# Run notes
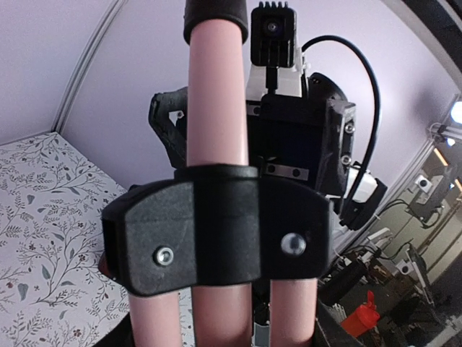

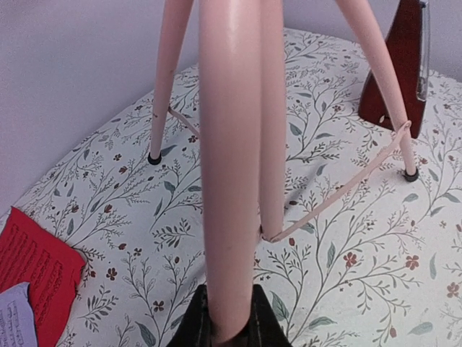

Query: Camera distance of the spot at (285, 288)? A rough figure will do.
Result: 0.22 m
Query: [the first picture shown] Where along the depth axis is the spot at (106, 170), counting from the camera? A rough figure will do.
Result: 0.74 m
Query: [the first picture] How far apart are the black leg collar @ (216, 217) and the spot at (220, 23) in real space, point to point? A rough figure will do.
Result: 0.06 m
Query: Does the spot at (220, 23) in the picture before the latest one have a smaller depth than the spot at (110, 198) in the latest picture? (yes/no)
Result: yes
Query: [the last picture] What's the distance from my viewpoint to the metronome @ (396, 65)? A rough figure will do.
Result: 0.25 m
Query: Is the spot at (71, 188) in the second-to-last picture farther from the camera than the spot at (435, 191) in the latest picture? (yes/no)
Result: yes
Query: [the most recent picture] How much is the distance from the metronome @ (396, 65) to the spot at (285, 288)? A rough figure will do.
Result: 0.31 m
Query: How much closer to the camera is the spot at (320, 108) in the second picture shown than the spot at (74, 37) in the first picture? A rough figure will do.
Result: 0.14 m
